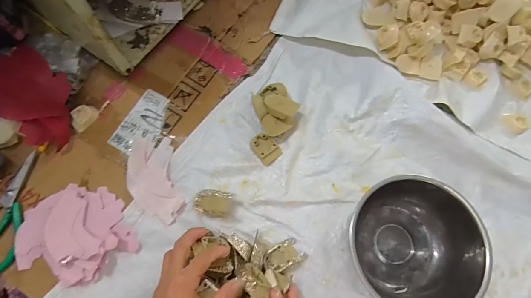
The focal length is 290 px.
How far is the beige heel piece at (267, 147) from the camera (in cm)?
49.4
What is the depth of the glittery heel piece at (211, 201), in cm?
46.5
